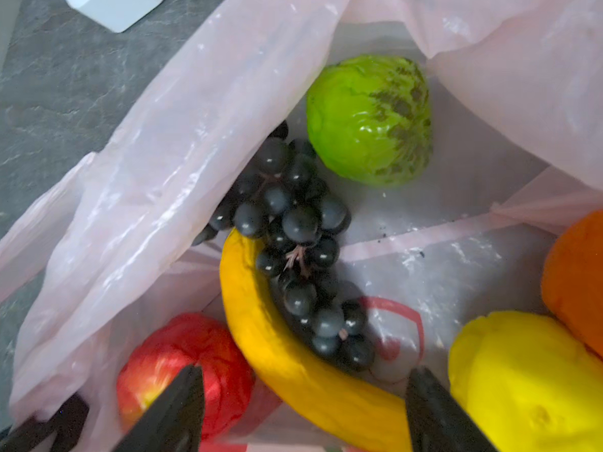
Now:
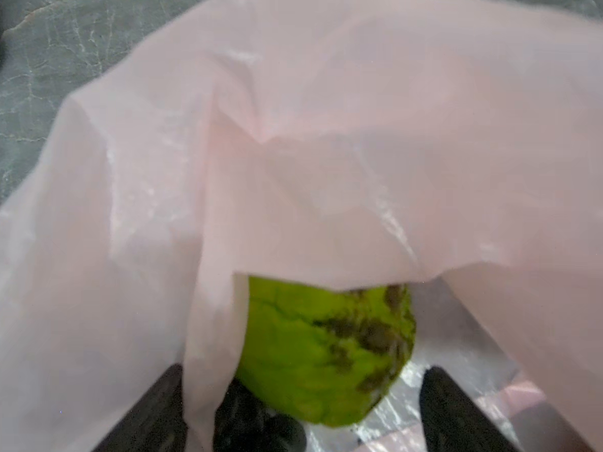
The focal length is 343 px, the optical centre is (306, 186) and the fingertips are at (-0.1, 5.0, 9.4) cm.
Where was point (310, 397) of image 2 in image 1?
[359, 143]
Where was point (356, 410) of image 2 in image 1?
[386, 153]
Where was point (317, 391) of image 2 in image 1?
[364, 139]
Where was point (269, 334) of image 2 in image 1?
[338, 98]
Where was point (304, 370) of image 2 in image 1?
[357, 127]
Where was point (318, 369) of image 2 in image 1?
[366, 121]
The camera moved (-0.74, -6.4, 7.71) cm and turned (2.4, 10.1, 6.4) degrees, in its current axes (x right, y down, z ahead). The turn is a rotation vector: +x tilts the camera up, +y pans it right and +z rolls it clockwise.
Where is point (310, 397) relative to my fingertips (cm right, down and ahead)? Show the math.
Same point in image 1: (359, 143)
Lens distortion: small
With the camera's turn undone = (359, 143) rotated by (-2.4, -10.1, -6.4) degrees = (294, 156)
Parallax in y = 156 - 397 = -241 px
Pixels from centre = 156 - 186 = -30 px
Depth = (focal length · move down - pixels from centre · move ahead) / parallax = (343 · (-6.4) - (-30) · 7.71) / (-241) = (-2195.2 - (-231.3)) / (-241) = -1963.9 / (-241) = 8.1 cm
Right of the camera ≈ 0.1 cm
Down from the camera ≈ 4.7 cm
From the fingertips = (right, down, depth) - fingertips = (0.1, 4.7, 8.1) - (-0.1, 5.0, 9.4) = (0.2, -0.3, -1.3) cm
Between the fingers? yes
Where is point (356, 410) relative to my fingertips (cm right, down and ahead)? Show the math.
Same point in image 1: (386, 153)
Lens distortion: small
With the camera's turn undone = (386, 153) rotated by (-2.4, -10.1, -6.4) degrees = (321, 163)
Parallax in y = 163 - 410 = -247 px
Pixels from centre = 163 - 186 = -23 px
Depth = (focal length · move down - pixels from centre · move ahead) / parallax = (343 · (-6.4) - (-23) · 7.71) / (-247) = (-2195.2 - (-177.33)) / (-247) = -2017.87 / (-247) = 8.2 cm
Right of the camera ≈ 1.2 cm
Down from the camera ≈ 5.0 cm
From the fingertips = (right, down, depth) - fingertips = (1.2, 5.0, 8.2) - (-0.1, 5.0, 9.4) = (1.3, 0.0, -1.2) cm
Between the fingers? yes
